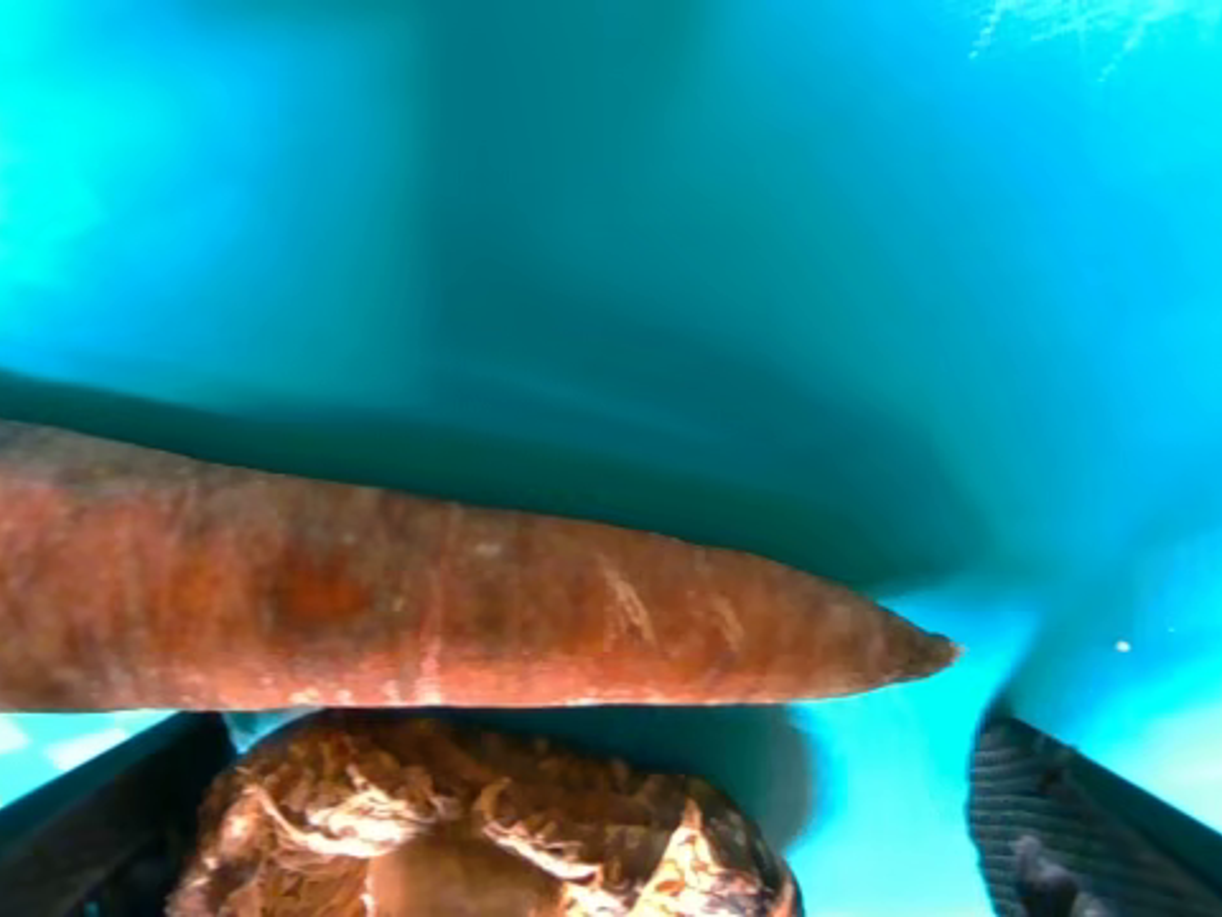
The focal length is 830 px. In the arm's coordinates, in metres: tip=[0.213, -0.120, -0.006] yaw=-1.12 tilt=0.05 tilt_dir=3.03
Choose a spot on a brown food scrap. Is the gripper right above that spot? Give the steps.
Brown food scrap: pixel (390, 816)
Where the gripper would land: (599, 740)
Gap right in the image ≈ -0.018 m
Gap up in the image ≈ 0.011 m (measured in the arm's xy plane; from this camera angle, the point appears below the landing spot)
Image right, in the arm's axes = (cos(yaw), sin(yaw)) = (cos(-1.12), sin(-1.12)) = (0.436, -0.900)
Image up, in the arm's axes = (-sin(yaw), cos(yaw)) = (0.900, 0.436)
Move = gap right * image right + gap up * image up = -0.018 * (0.436, -0.900) + 0.011 * (0.900, 0.436) = (0.002, 0.021) m
Goal = tip + move = (0.213, -0.120) + (0.002, 0.021) = (0.215, -0.099) m
Distance to move = sqrt(0.002^2 + 0.021^2) = 0.021 m
Lined up (within 0.02 m)? 0.021 >= 0.02, so no
